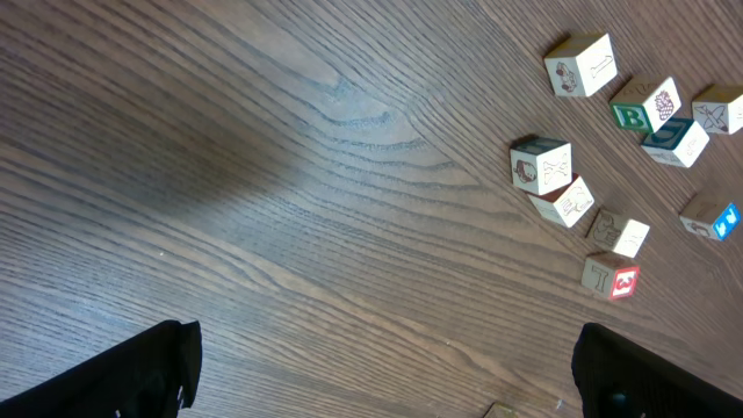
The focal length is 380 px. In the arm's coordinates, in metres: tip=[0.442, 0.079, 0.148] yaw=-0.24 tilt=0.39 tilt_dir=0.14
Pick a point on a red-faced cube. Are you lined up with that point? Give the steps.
Red-faced cube: at (612, 271)
Going straight down, the gripper lands at: (283, 192)
Error right in the picture ≈ 0.271 m
Error up in the picture ≈ -0.087 m
Picture right, in the arm's axes = (cos(yaw), sin(yaw)) = (cos(-0.24), sin(-0.24)) = (0.971, -0.238)
Picture up, in the arm's axes = (-sin(yaw), cos(yaw)) = (0.238, 0.971)
Move = error right · picture right + error up · picture up = 0.271 · (0.971, -0.238) + (-0.087) · (0.238, 0.971) = (0.242, -0.149) m
New position = tip + move = (0.442, 0.079) + (0.242, -0.149) = (0.684, -0.070) m
Distance to move = √(0.242² + (-0.149)²) = 0.284 m
Lined up (within 0.02 m)? 0.284 ≥ 0.02, so no
